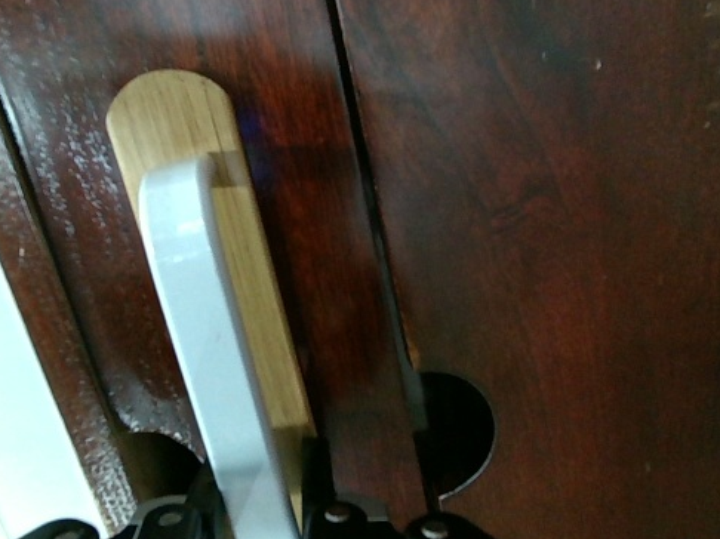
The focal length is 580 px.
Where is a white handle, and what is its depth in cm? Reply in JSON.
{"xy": [175, 200], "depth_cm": 11.5}
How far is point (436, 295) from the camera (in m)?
0.151
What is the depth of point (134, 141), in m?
0.131
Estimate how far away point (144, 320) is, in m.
0.150
